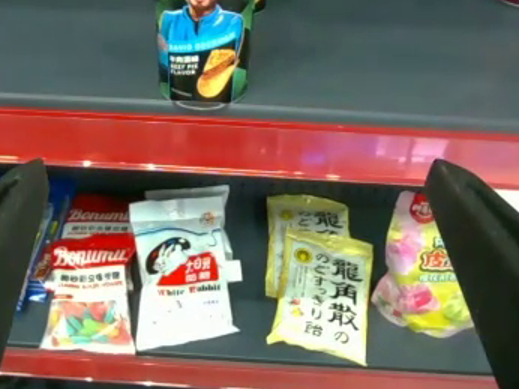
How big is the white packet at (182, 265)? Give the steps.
Real span ≈ 21.1 cm
Endpoints: (178, 200), (187, 341)
Apparent span = √((187 - 178)² + (341 - 200)²) = 141 px
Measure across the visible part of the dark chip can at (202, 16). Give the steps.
Real span ≈ 6.0 cm
Endpoints: (156, 16), (252, 16)
Apparent span = 252 - 156 = 96 px
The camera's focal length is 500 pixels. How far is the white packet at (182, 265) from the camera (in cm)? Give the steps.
Depth = focal length × real span / apparent span = 500 × 21.1 / 141 = 74.8 cm
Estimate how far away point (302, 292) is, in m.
0.705
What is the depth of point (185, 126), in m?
0.349
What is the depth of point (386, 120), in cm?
34.8
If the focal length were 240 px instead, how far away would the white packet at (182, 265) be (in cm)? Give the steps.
Depth = focal length × real span / apparent span = 240 × 21.1 / 141 = 35.9 cm
